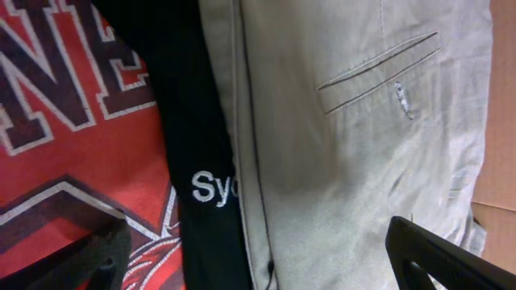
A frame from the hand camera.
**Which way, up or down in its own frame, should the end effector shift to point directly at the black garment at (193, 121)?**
up

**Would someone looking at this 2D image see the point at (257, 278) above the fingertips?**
no

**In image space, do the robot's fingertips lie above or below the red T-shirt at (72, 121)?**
below

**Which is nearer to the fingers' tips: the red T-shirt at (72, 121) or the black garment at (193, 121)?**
black garment

